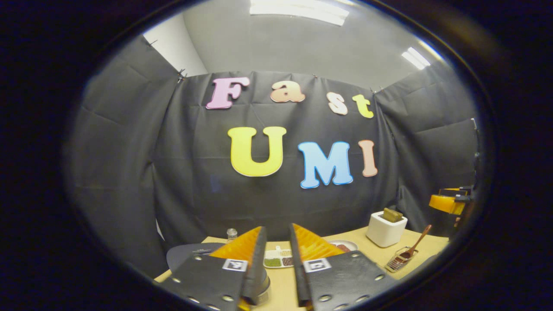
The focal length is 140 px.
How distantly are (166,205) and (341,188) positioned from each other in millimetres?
1209

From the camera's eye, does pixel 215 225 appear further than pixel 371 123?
No

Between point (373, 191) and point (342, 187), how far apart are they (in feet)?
1.13

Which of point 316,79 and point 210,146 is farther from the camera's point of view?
point 316,79

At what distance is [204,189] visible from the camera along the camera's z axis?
0.74 meters

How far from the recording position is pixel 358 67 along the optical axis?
163.7 cm

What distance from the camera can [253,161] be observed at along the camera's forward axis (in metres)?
0.83

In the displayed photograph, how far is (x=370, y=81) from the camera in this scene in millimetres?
1889

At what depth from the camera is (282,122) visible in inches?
35.21

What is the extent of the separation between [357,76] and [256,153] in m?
2.64

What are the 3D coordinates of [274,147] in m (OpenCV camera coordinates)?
(-0.020, -0.074, 0.861)

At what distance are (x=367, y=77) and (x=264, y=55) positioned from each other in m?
2.00

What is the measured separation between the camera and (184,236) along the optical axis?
637 millimetres

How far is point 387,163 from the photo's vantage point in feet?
3.12

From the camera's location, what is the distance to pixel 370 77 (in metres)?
1.78

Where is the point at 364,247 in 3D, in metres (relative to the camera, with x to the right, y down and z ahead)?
(0.460, 0.541, 0.465)
